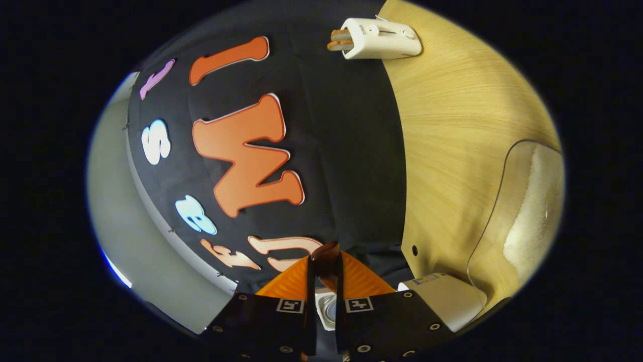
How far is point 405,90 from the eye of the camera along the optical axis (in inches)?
13.82

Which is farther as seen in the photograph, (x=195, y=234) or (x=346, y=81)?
(x=195, y=234)

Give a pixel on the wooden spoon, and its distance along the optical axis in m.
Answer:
[325, 259], 0.118 m

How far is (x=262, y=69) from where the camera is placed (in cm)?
32.3

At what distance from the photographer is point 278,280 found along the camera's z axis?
89mm

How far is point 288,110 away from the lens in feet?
1.27

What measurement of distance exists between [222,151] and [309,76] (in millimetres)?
356

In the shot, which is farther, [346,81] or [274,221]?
[274,221]

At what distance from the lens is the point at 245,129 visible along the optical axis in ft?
1.26

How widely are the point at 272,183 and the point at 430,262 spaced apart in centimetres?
66.4

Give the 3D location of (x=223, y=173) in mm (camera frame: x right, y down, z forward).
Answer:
(-313, -41, 433)

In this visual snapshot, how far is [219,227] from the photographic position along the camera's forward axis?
22.54 inches

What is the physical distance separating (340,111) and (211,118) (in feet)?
1.29

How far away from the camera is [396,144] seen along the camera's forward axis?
471 millimetres

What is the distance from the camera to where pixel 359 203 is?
537 millimetres

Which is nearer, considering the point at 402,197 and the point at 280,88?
the point at 280,88

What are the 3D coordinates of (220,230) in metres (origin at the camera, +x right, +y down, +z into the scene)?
(-0.460, 0.229, 0.584)

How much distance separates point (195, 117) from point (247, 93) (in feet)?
0.68

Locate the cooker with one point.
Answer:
(444,296)
